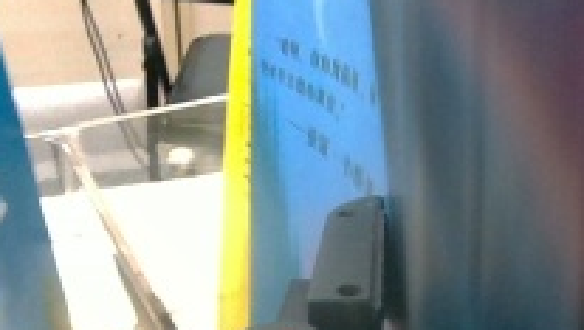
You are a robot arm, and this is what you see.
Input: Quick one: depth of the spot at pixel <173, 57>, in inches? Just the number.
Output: 59.1
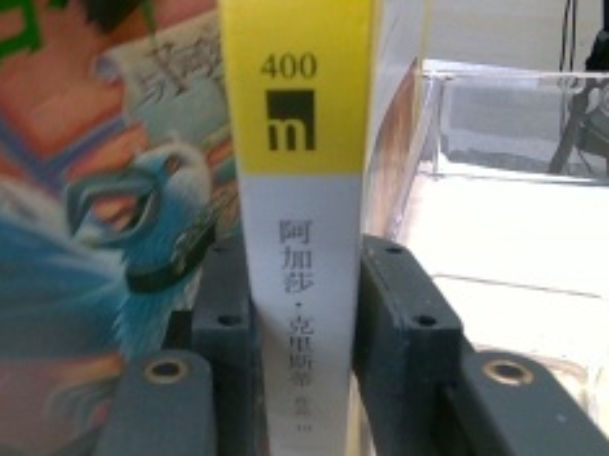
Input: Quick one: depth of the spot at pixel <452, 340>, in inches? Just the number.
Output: 3.0
